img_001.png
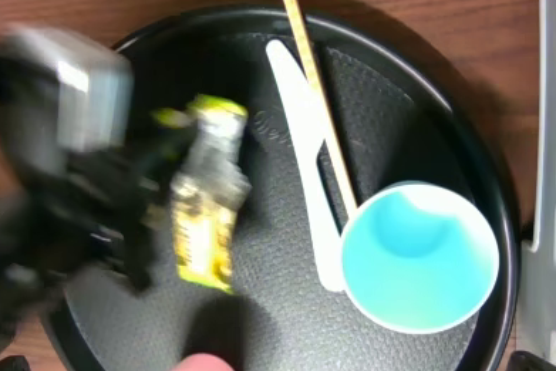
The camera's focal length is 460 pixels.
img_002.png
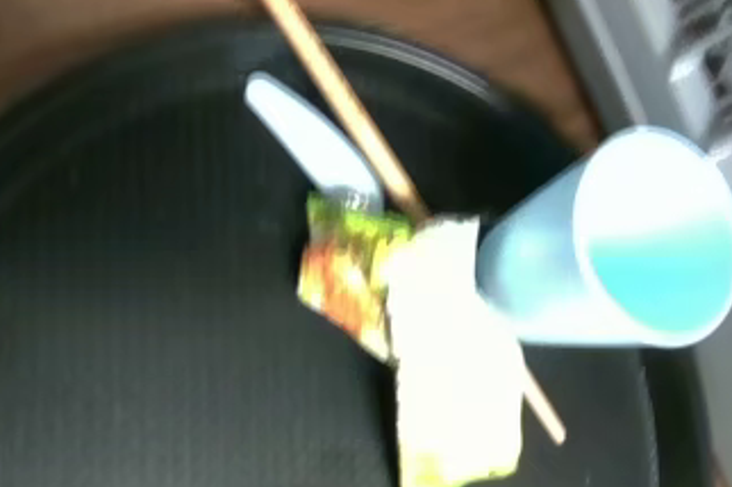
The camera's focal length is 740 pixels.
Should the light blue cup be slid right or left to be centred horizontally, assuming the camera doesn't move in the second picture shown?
left
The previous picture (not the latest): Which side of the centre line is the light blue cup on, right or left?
right
